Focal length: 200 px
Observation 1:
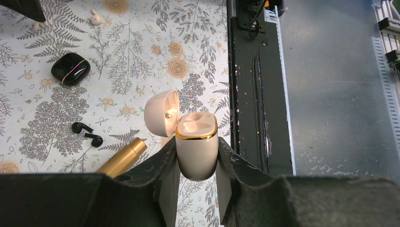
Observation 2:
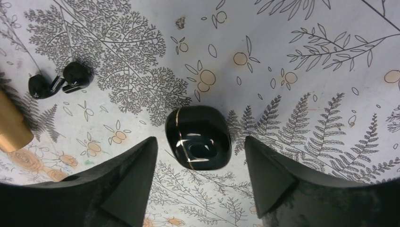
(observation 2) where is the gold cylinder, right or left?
left
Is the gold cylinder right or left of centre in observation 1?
left
